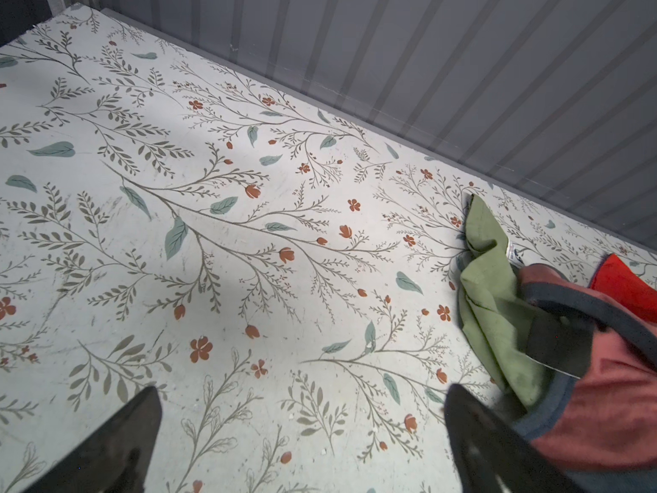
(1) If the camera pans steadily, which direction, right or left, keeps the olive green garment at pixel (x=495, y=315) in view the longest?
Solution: right
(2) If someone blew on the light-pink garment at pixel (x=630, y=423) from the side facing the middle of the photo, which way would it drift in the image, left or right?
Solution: right
